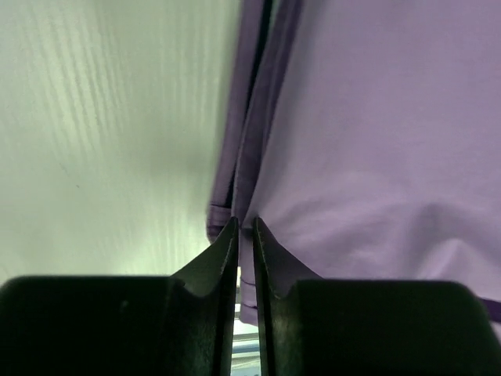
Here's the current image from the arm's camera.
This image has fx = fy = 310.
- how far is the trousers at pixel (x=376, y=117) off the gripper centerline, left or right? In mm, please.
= right by 74
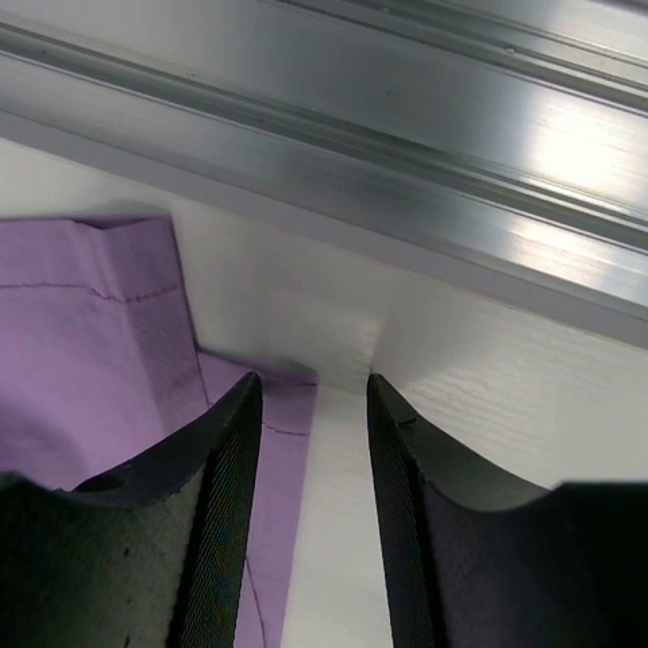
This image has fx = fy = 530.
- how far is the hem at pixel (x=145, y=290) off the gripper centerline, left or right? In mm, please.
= left by 46
